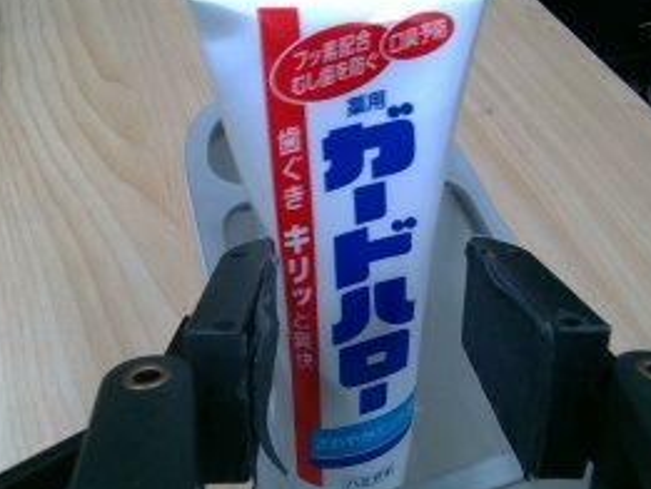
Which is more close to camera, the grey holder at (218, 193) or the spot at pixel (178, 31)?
The grey holder at (218, 193).
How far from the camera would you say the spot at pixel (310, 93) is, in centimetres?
7.9 centimetres.
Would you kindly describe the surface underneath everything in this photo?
It is a light brown surface with a wood-grain pattern.
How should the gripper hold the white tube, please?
Gently by its sides, without squeezing hard.
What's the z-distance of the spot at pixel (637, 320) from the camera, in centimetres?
27.7 centimetres.
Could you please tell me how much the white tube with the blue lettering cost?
I'm sorry, but I can't tell the price of the tube from this photo.
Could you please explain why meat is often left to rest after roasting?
Resting lets the juices settle back through the meat, so it stays moister when it is sliced.
